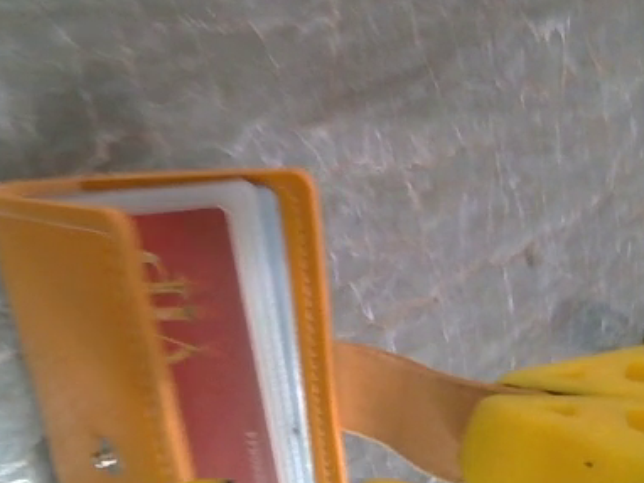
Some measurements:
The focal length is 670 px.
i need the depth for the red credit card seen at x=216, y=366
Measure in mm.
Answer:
143 millimeters
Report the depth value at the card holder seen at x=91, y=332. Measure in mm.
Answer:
121 millimeters
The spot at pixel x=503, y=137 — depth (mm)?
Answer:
285 millimeters
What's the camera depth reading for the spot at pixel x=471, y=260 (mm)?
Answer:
283 millimeters
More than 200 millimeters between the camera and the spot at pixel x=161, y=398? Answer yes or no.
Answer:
No
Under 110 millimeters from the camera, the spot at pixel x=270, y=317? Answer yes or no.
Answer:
No
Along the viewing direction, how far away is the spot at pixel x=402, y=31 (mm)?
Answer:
238 millimeters
